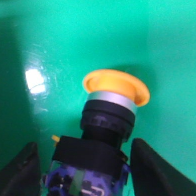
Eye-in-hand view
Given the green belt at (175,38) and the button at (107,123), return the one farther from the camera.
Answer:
The green belt
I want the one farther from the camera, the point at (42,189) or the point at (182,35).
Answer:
The point at (182,35)
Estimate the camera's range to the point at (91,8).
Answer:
About 16.5 cm
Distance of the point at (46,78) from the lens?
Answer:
About 16.6 cm
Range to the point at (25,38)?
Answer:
About 16.1 cm
